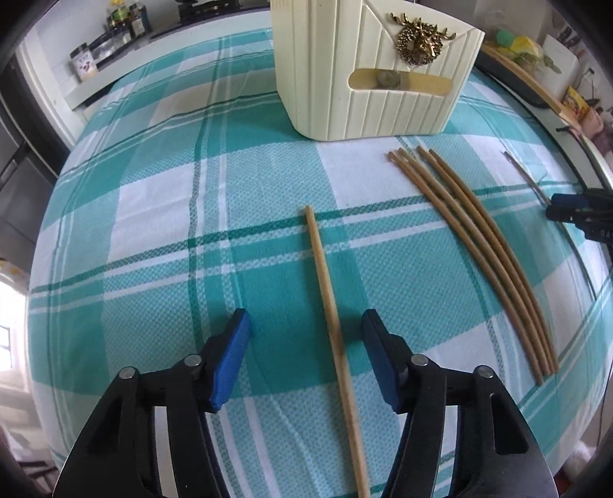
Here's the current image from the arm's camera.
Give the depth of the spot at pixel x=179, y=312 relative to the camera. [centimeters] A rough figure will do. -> 12 cm
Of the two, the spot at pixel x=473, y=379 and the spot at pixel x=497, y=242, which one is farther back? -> the spot at pixel x=497, y=242
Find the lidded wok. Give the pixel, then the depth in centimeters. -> no lidded wok in this image
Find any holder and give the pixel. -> x=368, y=72
